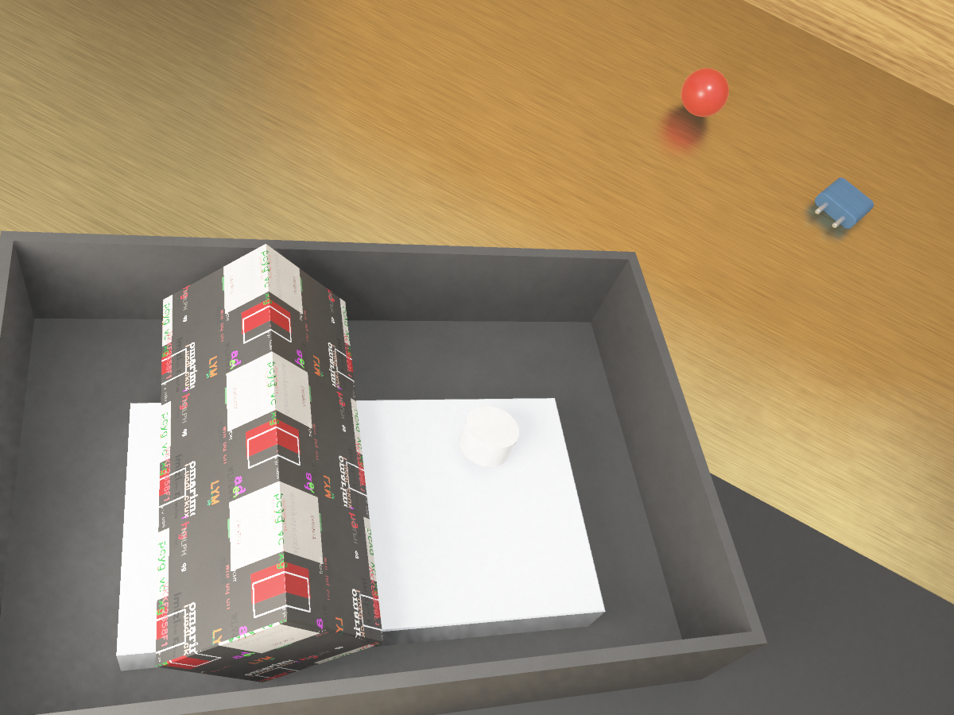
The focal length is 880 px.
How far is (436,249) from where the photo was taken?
21.39 inches

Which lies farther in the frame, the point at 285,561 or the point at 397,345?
the point at 397,345

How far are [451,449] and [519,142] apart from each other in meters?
0.323

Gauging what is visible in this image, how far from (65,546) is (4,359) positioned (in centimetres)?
10.3

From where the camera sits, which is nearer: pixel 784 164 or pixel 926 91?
pixel 784 164

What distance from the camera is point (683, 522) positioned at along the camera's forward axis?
1.697ft

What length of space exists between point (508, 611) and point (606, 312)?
23.2 centimetres

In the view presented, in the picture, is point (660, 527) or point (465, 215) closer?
point (660, 527)

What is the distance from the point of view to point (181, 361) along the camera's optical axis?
1.536 feet

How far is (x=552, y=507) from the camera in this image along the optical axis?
1.682 ft

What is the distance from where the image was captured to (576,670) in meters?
0.427

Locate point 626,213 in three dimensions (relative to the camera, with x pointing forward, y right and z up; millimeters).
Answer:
(719, 122, 118)

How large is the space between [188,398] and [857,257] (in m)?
0.581

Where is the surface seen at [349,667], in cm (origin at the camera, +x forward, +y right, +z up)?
(46.3, -6.7, -16.4)

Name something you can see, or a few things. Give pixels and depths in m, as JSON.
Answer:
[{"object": "ball", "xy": [704, 92], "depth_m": 0.783}]

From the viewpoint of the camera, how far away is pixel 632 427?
1.895ft

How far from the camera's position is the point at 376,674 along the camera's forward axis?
465 millimetres

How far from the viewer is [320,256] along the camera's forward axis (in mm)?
525
